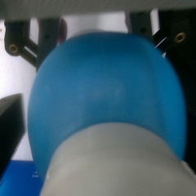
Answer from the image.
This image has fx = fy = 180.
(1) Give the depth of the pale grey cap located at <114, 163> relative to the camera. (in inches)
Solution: Around 2 inches.
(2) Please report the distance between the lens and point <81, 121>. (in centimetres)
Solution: Around 6 centimetres.
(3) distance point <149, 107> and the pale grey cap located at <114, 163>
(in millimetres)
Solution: Around 29 millimetres.
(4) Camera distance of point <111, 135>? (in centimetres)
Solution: Around 6 centimetres.
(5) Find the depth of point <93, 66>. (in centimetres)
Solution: Around 7 centimetres.
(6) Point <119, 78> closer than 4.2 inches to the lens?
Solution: Yep.
